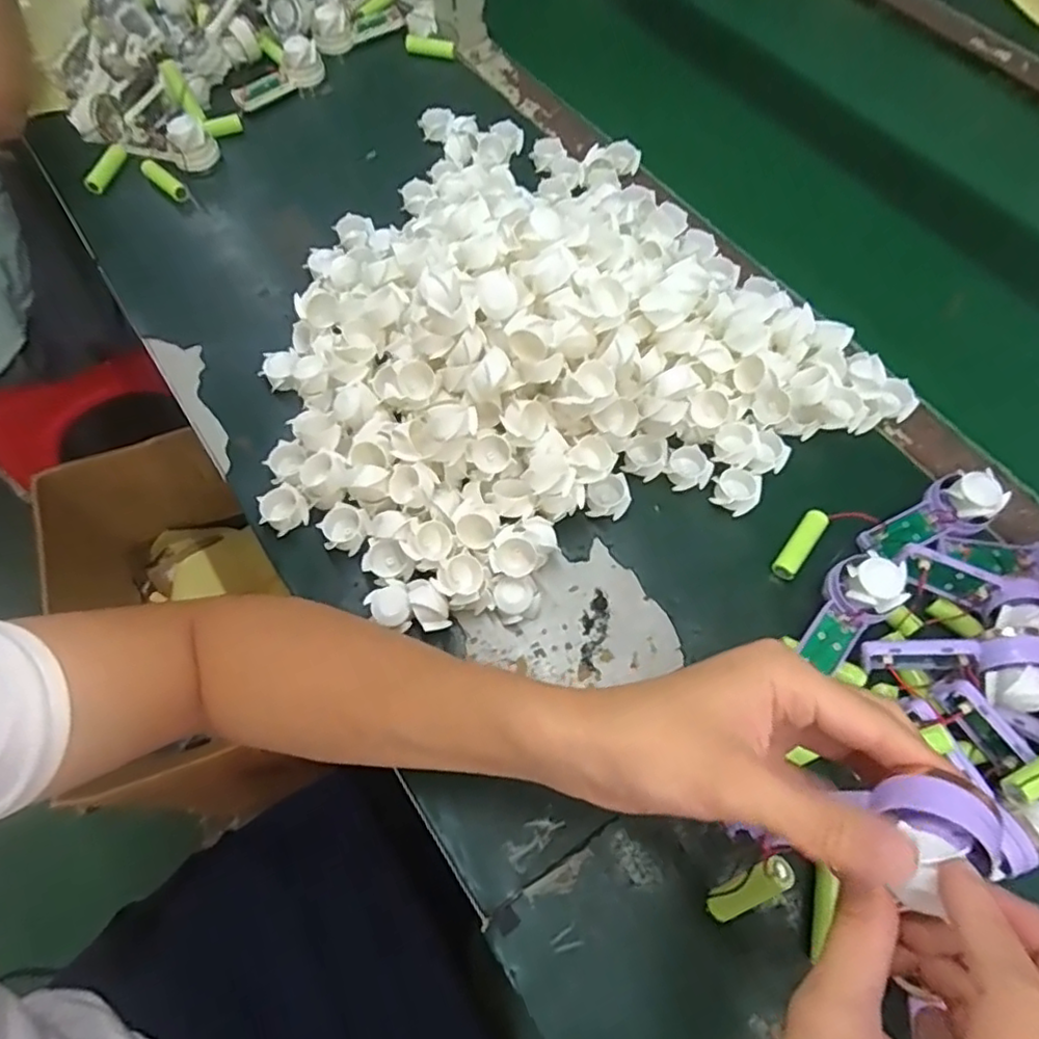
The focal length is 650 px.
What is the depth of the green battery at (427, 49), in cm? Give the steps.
Endpoints: (404, 44), (456, 51)
Actual span ≈ 5.2 cm
Span in pixels = sqrt((456 - 404)^2 + (51 - 44)^2) = 52 px
Depth = focal length * actual span / span in pixels = 650 * 5.2 / 52 = 65.0 cm
